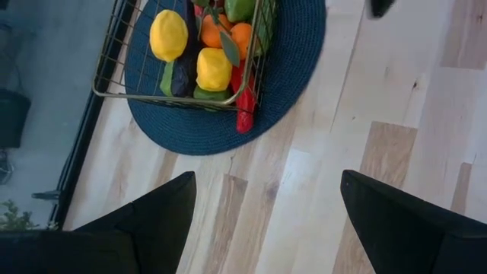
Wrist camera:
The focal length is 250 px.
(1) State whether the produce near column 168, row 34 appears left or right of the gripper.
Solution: left
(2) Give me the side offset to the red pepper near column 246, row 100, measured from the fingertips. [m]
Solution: left 0.011
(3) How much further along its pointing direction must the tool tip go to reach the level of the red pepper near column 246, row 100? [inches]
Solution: 9.0
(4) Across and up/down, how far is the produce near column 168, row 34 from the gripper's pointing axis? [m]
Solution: left 0.113; up 0.075
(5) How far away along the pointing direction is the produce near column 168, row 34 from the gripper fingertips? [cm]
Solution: 25.3
